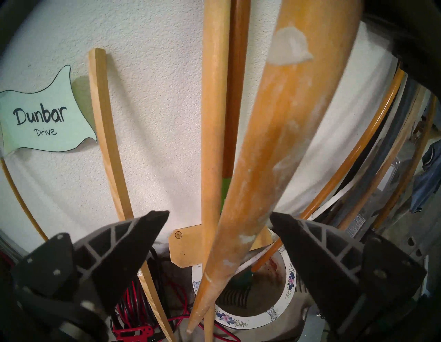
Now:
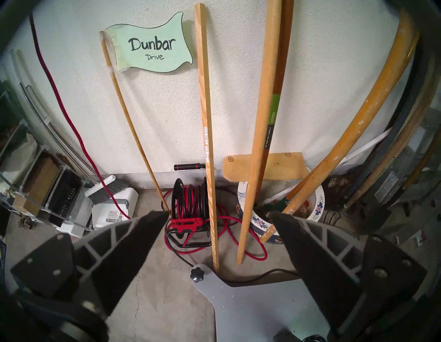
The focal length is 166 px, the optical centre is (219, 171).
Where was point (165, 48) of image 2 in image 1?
[55, 119]
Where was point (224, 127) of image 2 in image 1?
[163, 203]
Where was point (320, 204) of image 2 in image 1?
[291, 275]
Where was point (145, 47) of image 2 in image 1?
[31, 119]
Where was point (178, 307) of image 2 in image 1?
out of view
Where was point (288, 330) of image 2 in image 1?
out of view
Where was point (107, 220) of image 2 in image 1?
hidden
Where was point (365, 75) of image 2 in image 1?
[328, 126]
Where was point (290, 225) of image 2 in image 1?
on the gripper
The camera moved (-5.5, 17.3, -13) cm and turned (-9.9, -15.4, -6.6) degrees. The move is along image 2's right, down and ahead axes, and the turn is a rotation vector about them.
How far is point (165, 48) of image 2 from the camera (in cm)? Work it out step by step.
Same point in image 1: (55, 119)
Lens distortion: too large to triangulate
Depth ~ 41.1 cm
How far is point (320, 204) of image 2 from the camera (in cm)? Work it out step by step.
Same point in image 1: (291, 275)
Lens distortion: too large to triangulate
Depth ~ 64.7 cm
